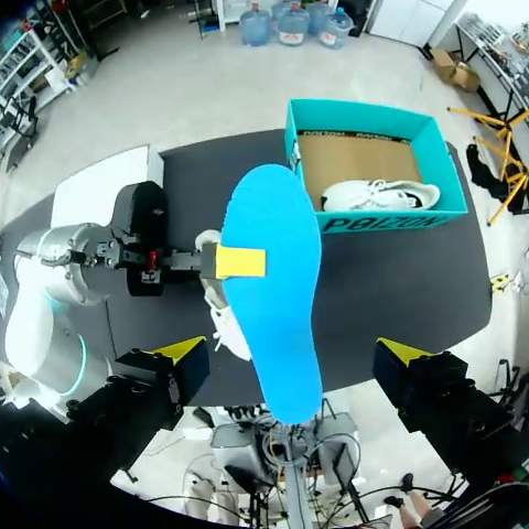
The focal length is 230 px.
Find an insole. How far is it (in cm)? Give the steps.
Location: (270, 215)
Endpoints: (225, 294), (313, 294)
Span in pixels = 313 − 225 = 88 px
Real span ≈ 7.3 cm
Distance from the camera = focal length × real span / span in pixels = 230 × 7.3 / 88 = 19.1 cm
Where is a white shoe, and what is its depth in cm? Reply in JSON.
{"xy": [402, 195], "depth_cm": 49.0}
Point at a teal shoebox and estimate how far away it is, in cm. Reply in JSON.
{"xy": [338, 140], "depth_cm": 58.3}
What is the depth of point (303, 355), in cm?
19.8
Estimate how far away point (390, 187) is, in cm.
50.0
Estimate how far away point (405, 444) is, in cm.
126.0
